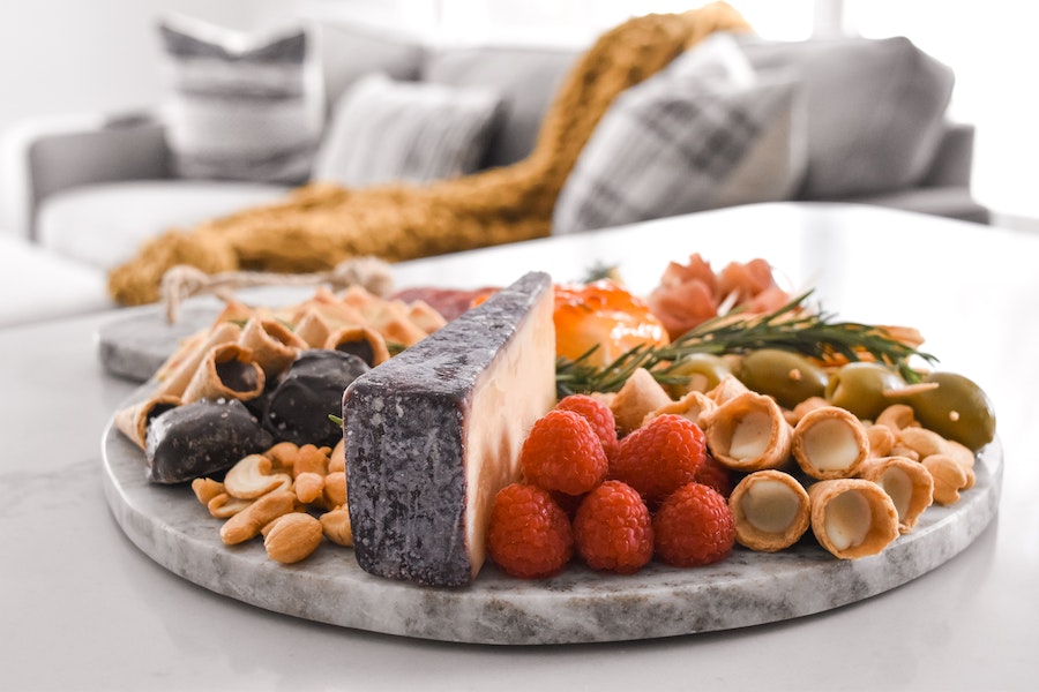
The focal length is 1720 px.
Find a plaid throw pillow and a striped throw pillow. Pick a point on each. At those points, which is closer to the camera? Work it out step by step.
Plaid throw pillow: pixel (685, 145), depth: about 317.8 cm
Striped throw pillow: pixel (406, 132), depth: about 415.8 cm
Compare the depths: 317.8 < 415.8
Closer: plaid throw pillow
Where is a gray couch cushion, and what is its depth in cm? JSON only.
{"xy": [136, 215], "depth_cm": 416.7}
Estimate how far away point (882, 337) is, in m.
1.64
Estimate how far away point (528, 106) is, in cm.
411.0
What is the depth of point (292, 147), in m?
4.62
